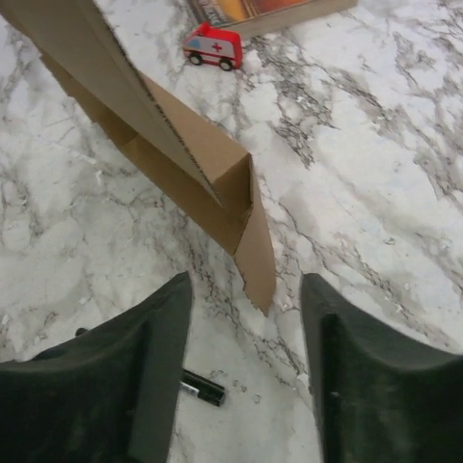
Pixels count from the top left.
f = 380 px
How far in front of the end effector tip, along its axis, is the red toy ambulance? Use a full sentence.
Depth-wise, along the approach, the red toy ambulance lies in front of the fingers by 343 millimetres.

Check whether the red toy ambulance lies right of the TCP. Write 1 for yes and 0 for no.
0

